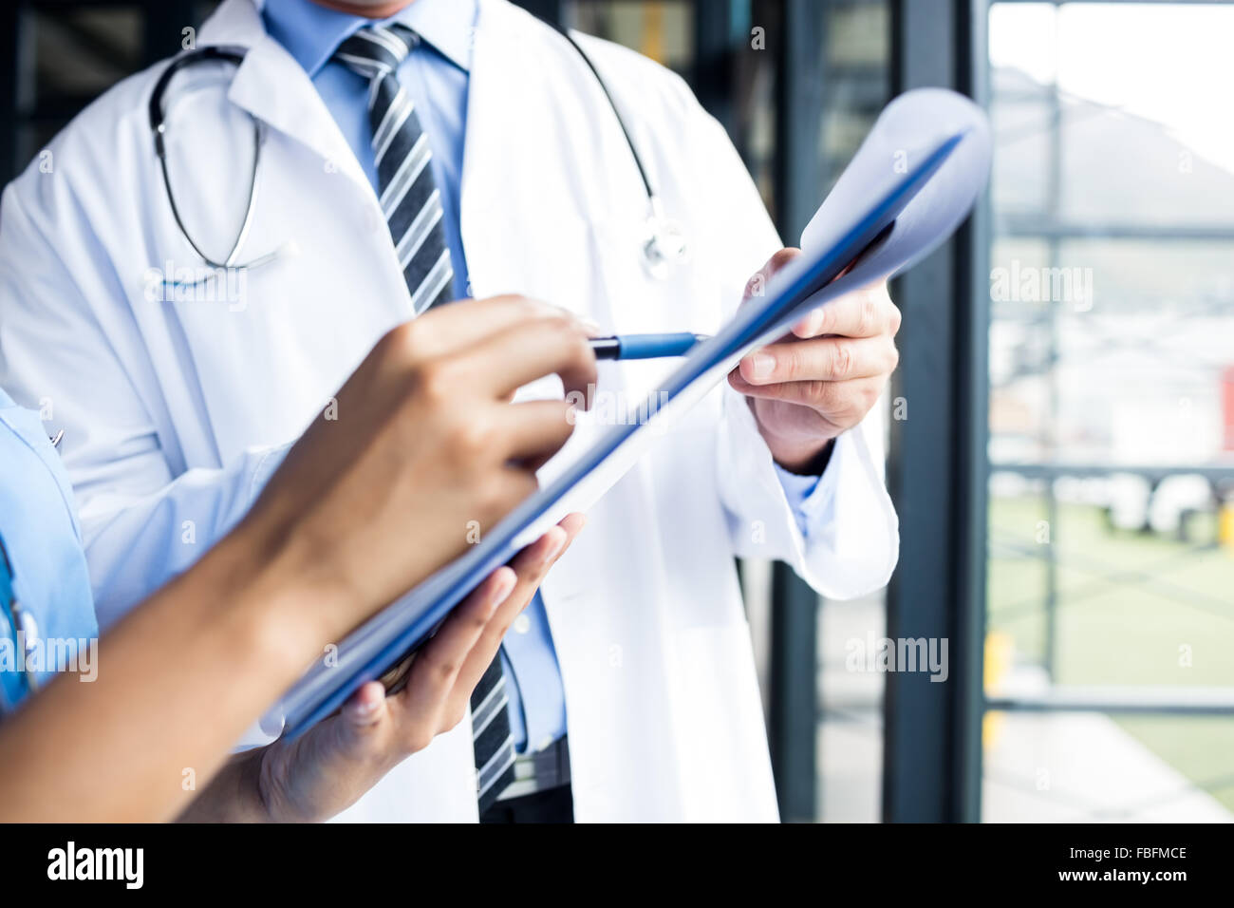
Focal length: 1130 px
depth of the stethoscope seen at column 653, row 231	30 in
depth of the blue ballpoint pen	20 in
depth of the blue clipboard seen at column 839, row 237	16 in
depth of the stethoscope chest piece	29 in
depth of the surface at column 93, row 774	15 in
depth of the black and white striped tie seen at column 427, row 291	29 in
